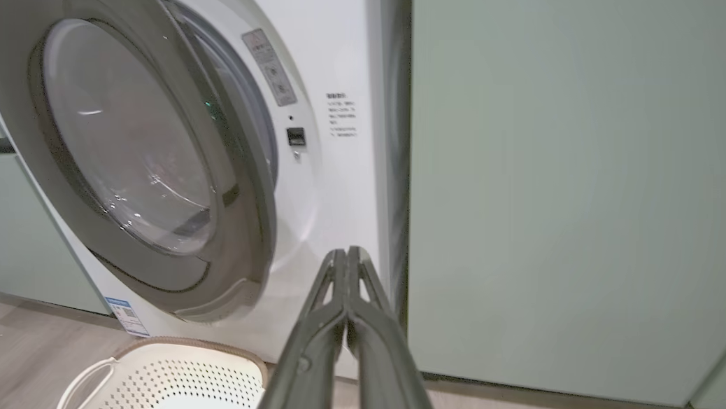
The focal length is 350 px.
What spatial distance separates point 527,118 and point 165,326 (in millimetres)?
742

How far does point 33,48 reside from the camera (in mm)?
379

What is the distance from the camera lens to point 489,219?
1.321ft

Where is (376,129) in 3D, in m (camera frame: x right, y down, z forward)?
(0.014, -0.080, 0.368)

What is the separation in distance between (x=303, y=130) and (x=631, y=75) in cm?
32.1

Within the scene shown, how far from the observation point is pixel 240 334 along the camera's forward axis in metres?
0.624

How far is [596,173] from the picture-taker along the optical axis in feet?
1.161

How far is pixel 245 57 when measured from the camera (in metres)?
0.367

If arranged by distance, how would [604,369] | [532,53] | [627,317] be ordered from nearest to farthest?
1. [532,53]
2. [627,317]
3. [604,369]

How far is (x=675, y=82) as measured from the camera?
0.989 ft

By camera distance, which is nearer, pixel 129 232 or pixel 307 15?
pixel 307 15

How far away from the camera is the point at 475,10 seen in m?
0.300

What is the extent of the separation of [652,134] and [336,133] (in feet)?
0.998

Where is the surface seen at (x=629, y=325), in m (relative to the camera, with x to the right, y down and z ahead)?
(0.340, 0.154, 0.444)

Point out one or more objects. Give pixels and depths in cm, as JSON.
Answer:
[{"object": "washing machine", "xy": [330, 34], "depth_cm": 32.2}]

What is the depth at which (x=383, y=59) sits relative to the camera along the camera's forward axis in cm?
33.7

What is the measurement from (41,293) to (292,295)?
69.5 centimetres

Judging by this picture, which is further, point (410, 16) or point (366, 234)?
point (366, 234)
